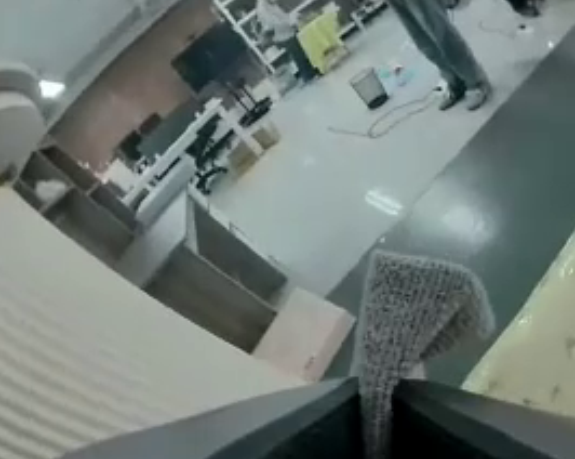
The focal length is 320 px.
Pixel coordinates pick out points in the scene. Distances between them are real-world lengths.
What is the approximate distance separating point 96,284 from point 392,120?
219.6 cm

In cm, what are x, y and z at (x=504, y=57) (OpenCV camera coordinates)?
(133.8, -112.7, 163.2)

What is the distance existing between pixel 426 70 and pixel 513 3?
947 mm

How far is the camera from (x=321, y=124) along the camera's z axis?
305.1 cm

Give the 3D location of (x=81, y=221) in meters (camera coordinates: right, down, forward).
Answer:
(-0.855, -0.026, 1.314)

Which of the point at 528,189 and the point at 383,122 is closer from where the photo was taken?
the point at 528,189

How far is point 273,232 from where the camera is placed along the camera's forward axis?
2.26 metres

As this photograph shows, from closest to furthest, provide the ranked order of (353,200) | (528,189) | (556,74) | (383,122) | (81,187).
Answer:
(528,189) < (556,74) < (81,187) < (353,200) < (383,122)

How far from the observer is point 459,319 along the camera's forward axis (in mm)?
88

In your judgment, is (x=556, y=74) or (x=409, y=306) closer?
(x=409, y=306)

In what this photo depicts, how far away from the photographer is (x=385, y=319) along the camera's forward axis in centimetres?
9.2

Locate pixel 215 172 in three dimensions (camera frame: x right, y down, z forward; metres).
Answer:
(-0.959, -0.742, 4.354)

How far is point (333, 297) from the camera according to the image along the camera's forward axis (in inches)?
37.83

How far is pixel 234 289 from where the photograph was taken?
0.99 meters

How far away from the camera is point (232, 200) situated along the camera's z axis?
3.37 meters

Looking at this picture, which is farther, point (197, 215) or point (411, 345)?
point (197, 215)

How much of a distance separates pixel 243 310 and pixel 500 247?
0.75 metres

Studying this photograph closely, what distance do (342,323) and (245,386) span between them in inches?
21.16

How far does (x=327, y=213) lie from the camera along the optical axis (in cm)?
192.5

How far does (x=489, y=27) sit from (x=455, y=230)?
2.39m

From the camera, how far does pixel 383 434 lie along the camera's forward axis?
88 mm

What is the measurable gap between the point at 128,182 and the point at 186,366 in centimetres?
354.0

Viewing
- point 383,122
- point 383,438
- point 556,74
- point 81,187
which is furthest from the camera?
point 383,122
